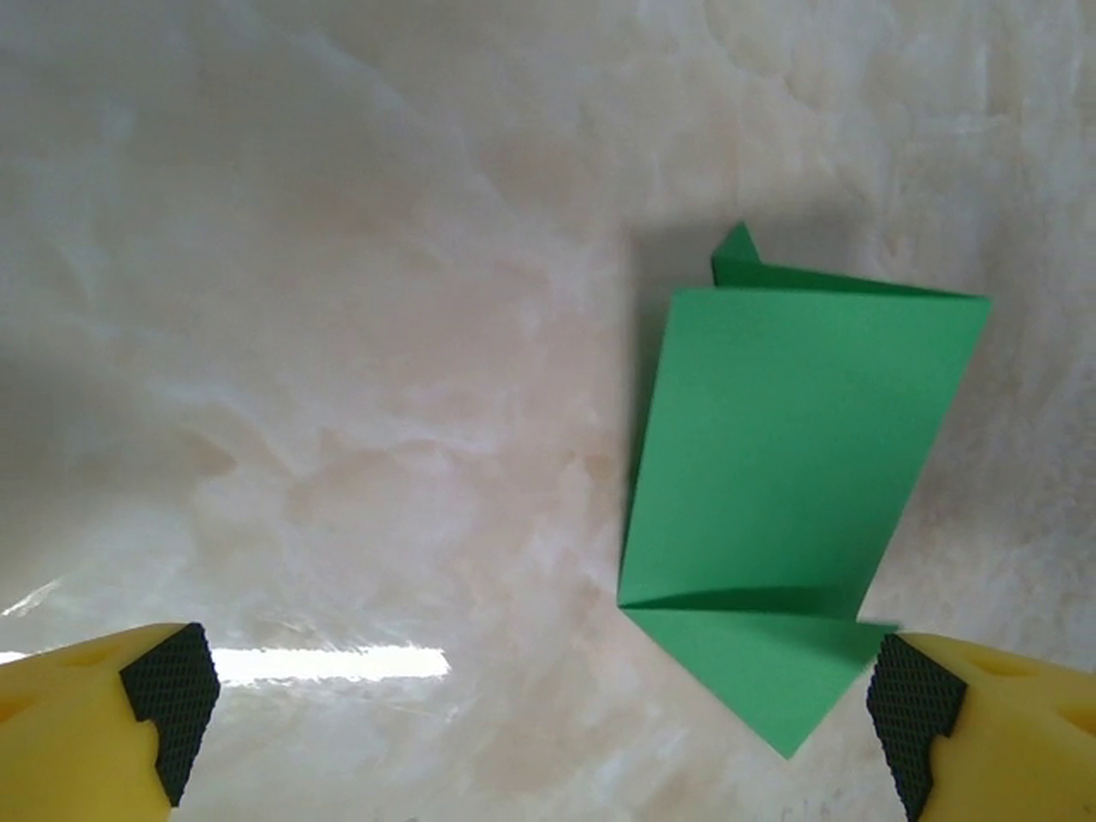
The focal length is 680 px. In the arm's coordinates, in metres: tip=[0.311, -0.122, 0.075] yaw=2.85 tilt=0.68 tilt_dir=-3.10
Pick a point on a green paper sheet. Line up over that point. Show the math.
Green paper sheet: pixel (792, 454)
Spot straight below the gripper: (362, 520)
Gap right in the image ≈ 0.115 m
Gap up in the image ≈ 0.000 m
Image right, in the arm's axes = (cos(yaw), sin(yaw)) = (cos(2.85), sin(2.85)) = (-0.958, 0.287)
Image up, in the arm's axes = (-sin(yaw), cos(yaw)) = (-0.287, -0.958)
Move = gap right × image right + gap up × image up = 0.115 × (-0.958, 0.287) + 0.000 × (-0.287, -0.958) = (-0.110, 0.033) m
New position = tip + move = (0.311, -0.122) + (-0.110, 0.033) = (0.201, -0.089) m
Length of the move = √((-0.110)² + 0.033²) = 0.115 m
Already lined up (within 0.02 m)? 0.115 ≥ 0.02, so no
